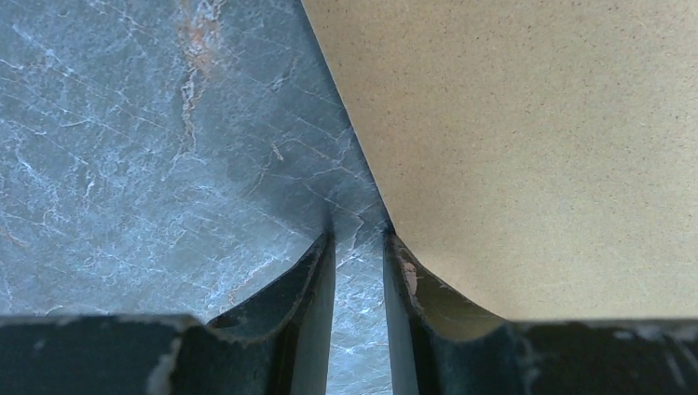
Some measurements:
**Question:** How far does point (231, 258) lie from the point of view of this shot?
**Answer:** 16.1 centimeters

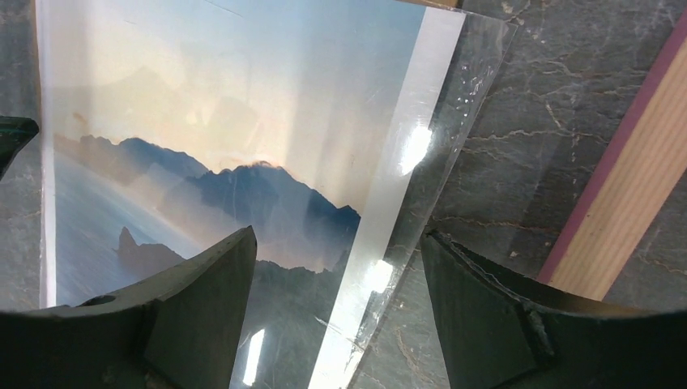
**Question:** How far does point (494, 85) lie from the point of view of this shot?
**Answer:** 12.9 centimeters

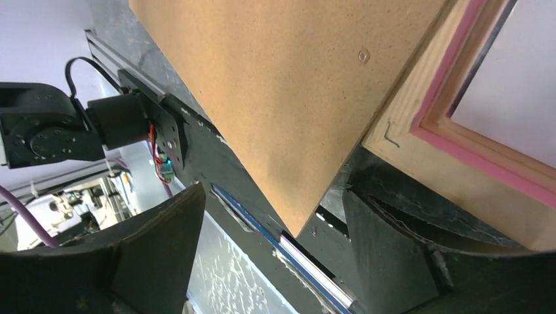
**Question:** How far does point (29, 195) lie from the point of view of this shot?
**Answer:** 57.5 centimeters

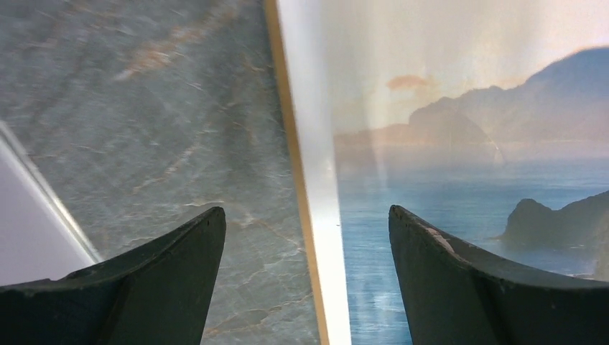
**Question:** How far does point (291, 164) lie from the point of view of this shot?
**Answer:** 16.6 centimeters

